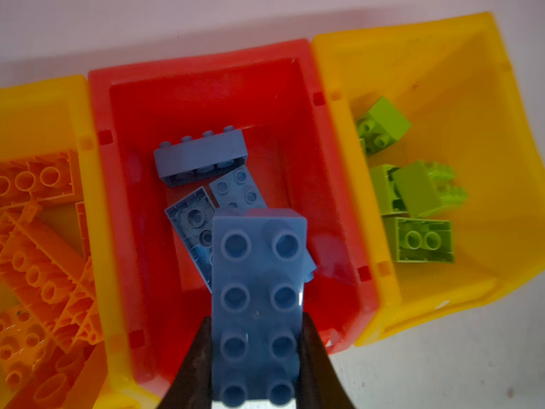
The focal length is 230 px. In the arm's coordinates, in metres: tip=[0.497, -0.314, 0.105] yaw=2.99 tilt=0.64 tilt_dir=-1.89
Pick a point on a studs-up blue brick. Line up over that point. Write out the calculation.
Studs-up blue brick: pixel (247, 337)
Where the gripper would land: (243, 331)
Gap right in the image ≈ -0.001 m
Gap up in the image ≈ 0.007 m (measured parallel to the ground, though from here the point appears below the landing spot)
Image right, in the arm's axes = (cos(yaw), sin(yaw)) = (cos(2.99), sin(2.99)) = (-0.989, 0.151)
Image up, in the arm's axes = (-sin(yaw), cos(yaw)) = (-0.151, -0.989)
Move = gap right · image right + gap up · image up = -0.001 · (-0.989, 0.151) + 0.007 · (-0.151, -0.989) = (0.000, -0.007) m
Goal = tip + move = (0.497, -0.314) + (0.000, -0.007) = (0.497, -0.321) m
Distance to move = √(0.000² + (-0.007)²) = 0.007 m
Lined up already (within 0.02 m)? 0.007 < 0.02, so yes
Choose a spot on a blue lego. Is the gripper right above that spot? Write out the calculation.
Blue lego: pixel (191, 214)
Where the gripper would land: (243, 331)
Gap right in the image ≈ -0.029 m
Gap up in the image ≈ 0.053 m
Image right, in the arm's axes = (cos(yaw), sin(yaw)) = (cos(2.99), sin(2.99)) = (-0.989, 0.151)
Image up, in the arm's axes = (-sin(yaw), cos(yaw)) = (-0.151, -0.989)
Move = gap right · image right + gap up · image up = -0.029 · (-0.989, 0.151) + 0.053 · (-0.151, -0.989) = (0.021, -0.057) m
Goal = tip + move = (0.497, -0.314) + (0.021, -0.057) = (0.518, -0.371) m
Distance to move = √(0.021² + (-0.057)²) = 0.061 m
Lined up (within 0.02 m)? 0.061 ≥ 0.02, so no
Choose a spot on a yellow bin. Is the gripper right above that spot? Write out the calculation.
Yellow bin: pixel (439, 66)
Where the gripper would land: (243, 331)
Gap right in the image ≈ 0.148 m
Gap up in the image ≈ 0.152 m
Image right, in the arm's axes = (cos(yaw), sin(yaw)) = (cos(2.99), sin(2.99)) = (-0.989, 0.151)
Image up, in the arm's axes = (-sin(yaw), cos(yaw)) = (-0.151, -0.989)
Move = gap right · image right + gap up · image up = 0.148 · (-0.989, 0.151) + 0.152 · (-0.151, -0.989) = (-0.169, -0.128) m
Goal = tip + move = (0.497, -0.314) + (-0.169, -0.128) = (0.328, -0.442) m
Distance to move = √((-0.169)² + (-0.128)²) = 0.212 m
Lined up (within 0.02 m)? 0.212 ≥ 0.02, so no
